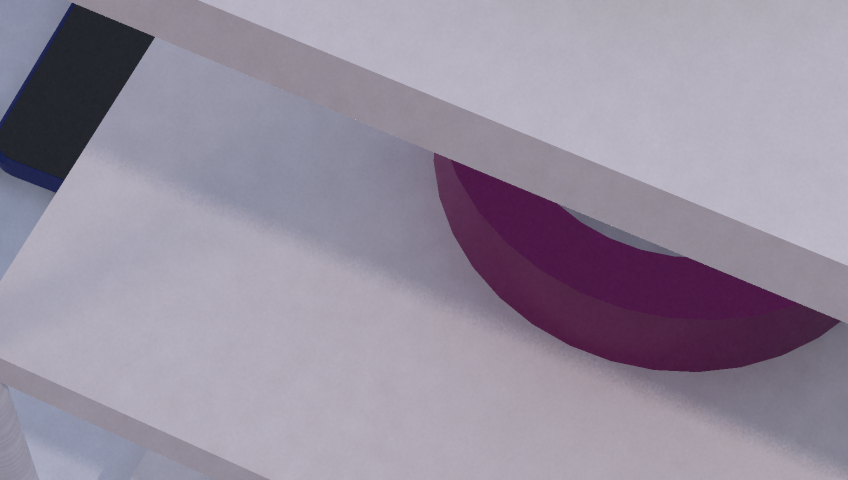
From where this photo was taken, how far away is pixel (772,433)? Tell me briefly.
It's about 44.4 cm away.
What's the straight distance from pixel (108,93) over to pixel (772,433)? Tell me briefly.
Straight line: 30.0 cm.
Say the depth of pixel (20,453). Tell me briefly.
Roughly 49.3 cm from the viewpoint.
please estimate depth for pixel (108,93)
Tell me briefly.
Looks like 67.7 cm.
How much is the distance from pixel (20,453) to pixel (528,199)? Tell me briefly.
The distance is about 13.6 cm.
